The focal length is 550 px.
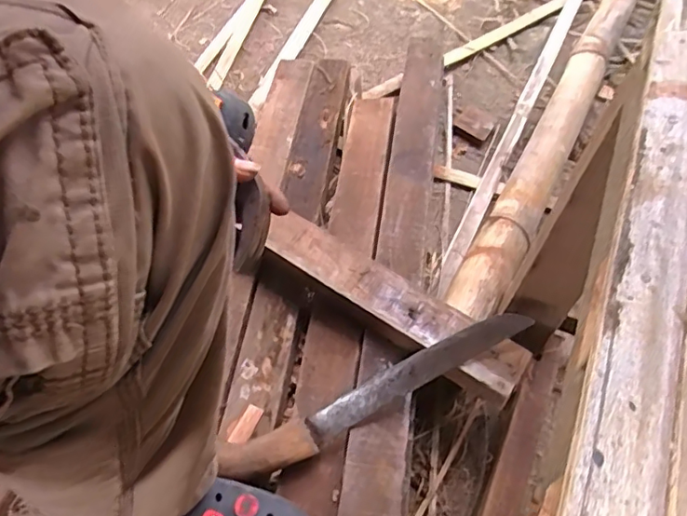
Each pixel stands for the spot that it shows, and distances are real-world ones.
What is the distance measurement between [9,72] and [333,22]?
1.048 meters

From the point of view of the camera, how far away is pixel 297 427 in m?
0.538

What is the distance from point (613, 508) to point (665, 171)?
14.8cm

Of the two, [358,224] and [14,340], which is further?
[358,224]

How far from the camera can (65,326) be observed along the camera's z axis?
0.488 ft

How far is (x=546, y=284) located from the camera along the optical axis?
54.2cm

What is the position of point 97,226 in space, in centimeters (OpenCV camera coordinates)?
(-6.6, -0.8, 14.8)

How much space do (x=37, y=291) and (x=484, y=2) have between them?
1.207 metres

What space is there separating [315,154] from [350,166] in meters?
0.054

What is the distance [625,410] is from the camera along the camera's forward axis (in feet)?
0.582

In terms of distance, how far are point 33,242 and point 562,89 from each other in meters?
0.894

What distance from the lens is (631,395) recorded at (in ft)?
0.593

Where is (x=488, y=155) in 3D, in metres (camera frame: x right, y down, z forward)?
(0.241, -0.171, 0.921)

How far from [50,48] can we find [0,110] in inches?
0.76

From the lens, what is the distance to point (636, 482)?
16.6cm

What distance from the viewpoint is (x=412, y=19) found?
3.632ft

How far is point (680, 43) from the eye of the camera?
293 mm

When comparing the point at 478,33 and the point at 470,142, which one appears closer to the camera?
the point at 470,142

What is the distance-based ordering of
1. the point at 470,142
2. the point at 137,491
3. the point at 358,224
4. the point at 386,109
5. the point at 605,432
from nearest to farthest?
1. the point at 605,432
2. the point at 137,491
3. the point at 358,224
4. the point at 386,109
5. the point at 470,142

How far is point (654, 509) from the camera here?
164 mm

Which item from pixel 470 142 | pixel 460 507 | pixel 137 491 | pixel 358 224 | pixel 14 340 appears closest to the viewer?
pixel 14 340

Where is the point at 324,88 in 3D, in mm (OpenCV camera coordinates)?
(-30, -268, 876)

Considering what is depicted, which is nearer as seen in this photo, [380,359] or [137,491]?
[137,491]
